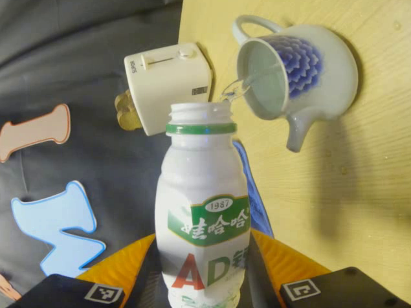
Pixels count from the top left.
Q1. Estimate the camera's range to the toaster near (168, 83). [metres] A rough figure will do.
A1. 0.37 m

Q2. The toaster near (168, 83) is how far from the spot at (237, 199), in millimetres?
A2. 333 mm

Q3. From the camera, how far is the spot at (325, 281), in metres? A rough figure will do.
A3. 0.06 m

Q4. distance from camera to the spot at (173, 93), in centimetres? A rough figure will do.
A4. 38 cm

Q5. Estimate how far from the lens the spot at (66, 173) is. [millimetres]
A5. 508 mm

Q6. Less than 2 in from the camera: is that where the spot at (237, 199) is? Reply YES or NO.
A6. NO

